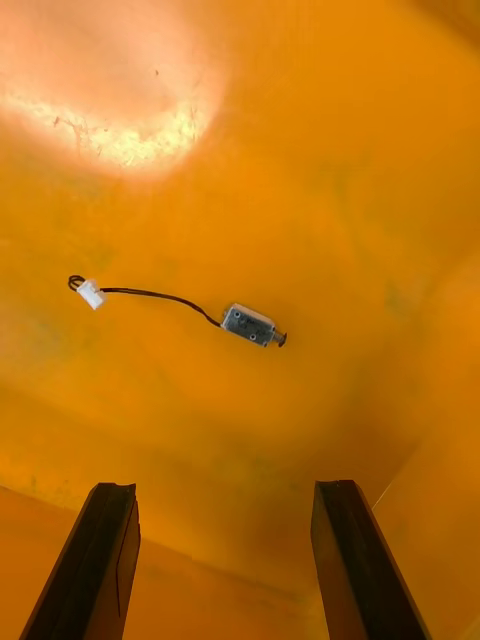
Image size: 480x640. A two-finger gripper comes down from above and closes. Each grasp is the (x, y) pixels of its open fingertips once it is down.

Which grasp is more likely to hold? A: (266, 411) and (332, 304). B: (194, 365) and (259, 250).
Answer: B

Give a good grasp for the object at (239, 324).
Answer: [[237, 356], [272, 290]]

